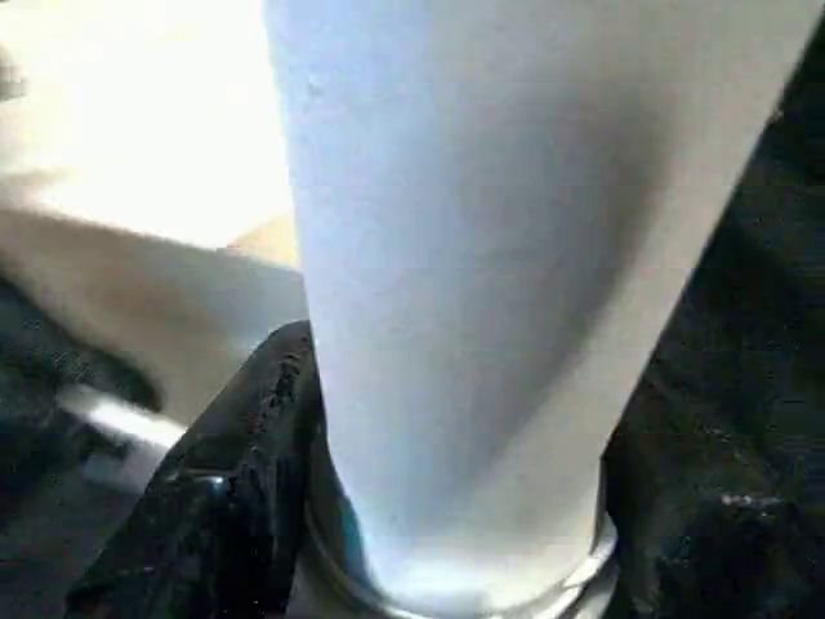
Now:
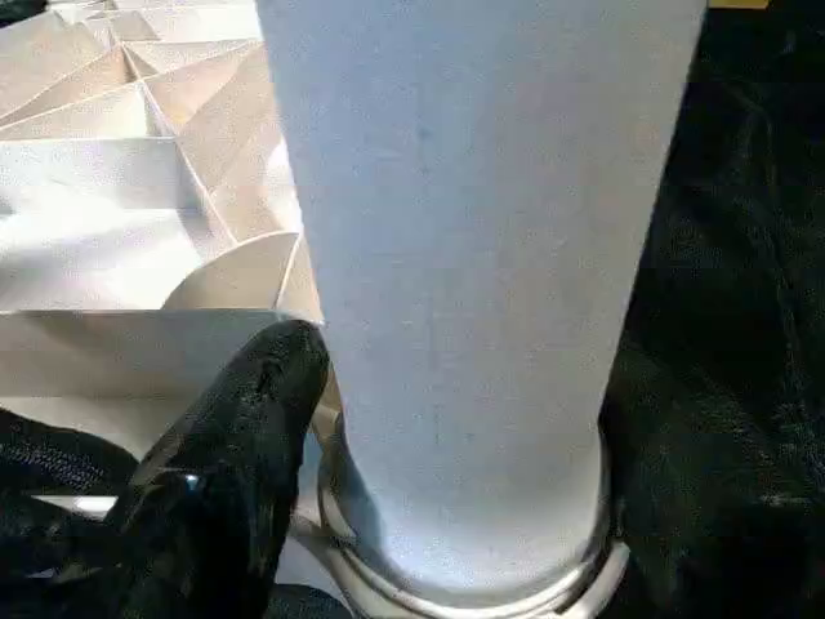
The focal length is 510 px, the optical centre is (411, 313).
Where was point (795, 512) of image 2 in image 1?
on the gripper
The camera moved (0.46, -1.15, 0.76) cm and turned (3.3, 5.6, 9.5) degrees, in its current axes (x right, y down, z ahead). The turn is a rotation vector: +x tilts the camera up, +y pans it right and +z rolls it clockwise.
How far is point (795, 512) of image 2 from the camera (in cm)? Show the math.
Match in image 1: it moves with the camera, so can't triangulate
Estimated depth ≈ 5.7 cm
